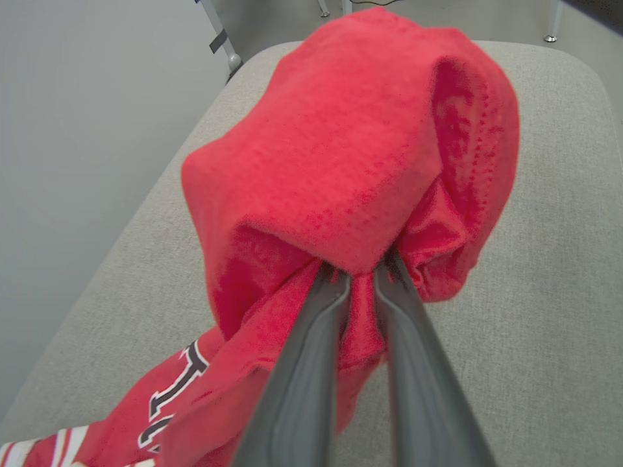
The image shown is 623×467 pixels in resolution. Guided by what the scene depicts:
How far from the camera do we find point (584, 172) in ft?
0.950

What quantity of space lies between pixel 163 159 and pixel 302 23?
1.250 metres

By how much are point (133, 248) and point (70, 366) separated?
5.01 inches

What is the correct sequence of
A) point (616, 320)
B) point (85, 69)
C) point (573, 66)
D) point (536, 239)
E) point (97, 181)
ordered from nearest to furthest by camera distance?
1. point (616, 320)
2. point (536, 239)
3. point (573, 66)
4. point (85, 69)
5. point (97, 181)

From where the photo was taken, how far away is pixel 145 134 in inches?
22.33

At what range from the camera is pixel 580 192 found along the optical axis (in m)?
0.280

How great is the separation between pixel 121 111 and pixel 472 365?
1.937 ft

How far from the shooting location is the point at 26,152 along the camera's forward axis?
430 millimetres

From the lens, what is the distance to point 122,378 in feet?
0.927

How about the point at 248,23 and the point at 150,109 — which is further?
the point at 248,23

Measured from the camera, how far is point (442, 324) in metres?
0.244

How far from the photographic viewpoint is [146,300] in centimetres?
32.7

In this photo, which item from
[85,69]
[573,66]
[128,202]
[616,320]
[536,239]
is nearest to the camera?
[616,320]

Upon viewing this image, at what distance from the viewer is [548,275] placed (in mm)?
248

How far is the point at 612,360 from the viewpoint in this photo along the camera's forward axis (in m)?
0.208

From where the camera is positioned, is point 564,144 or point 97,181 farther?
point 97,181

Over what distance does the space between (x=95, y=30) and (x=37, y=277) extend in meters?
0.359

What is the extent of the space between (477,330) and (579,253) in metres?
0.123

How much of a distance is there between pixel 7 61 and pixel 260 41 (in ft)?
4.205

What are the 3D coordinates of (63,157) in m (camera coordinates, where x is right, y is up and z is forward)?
(-0.346, 0.108, 0.470)

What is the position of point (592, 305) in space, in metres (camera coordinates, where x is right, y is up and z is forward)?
(0.227, -0.059, 0.230)

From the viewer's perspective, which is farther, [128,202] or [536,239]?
[128,202]

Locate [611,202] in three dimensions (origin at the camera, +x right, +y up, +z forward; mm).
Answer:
(289, 29, 268)
